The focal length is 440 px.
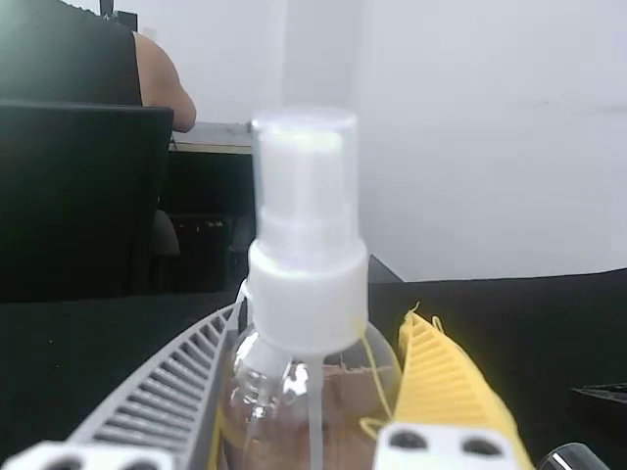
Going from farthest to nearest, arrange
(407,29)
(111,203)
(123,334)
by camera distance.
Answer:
(407,29)
(111,203)
(123,334)

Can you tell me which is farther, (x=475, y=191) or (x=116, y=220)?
(x=475, y=191)

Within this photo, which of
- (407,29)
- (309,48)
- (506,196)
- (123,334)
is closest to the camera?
(123,334)

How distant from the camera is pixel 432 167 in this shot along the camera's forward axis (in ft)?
4.00

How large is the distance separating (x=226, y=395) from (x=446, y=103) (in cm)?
119.1

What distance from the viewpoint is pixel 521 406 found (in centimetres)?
35.3

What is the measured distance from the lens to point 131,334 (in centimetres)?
38.5

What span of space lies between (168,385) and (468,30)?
1.20 meters

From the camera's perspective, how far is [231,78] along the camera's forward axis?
1.92 m

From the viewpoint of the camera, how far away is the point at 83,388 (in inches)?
12.62

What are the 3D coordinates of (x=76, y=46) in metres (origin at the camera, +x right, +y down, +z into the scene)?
(-0.348, -0.283, 0.693)

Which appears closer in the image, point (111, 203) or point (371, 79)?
point (111, 203)

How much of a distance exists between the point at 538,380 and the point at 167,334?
324 millimetres

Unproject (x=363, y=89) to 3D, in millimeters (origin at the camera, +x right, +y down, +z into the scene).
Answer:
(211, -468, 1499)

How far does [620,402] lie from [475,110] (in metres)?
0.86

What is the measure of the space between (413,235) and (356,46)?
700 millimetres

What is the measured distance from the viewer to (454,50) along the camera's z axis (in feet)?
3.72

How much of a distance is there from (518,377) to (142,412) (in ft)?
1.26

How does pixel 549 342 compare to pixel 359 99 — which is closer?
pixel 549 342

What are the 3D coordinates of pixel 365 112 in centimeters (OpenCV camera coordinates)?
(21.7, -39.1, 149.2)

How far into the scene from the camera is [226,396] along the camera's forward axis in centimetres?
10.2

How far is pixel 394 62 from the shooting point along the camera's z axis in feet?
4.45

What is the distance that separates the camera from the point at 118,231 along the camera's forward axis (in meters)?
0.65
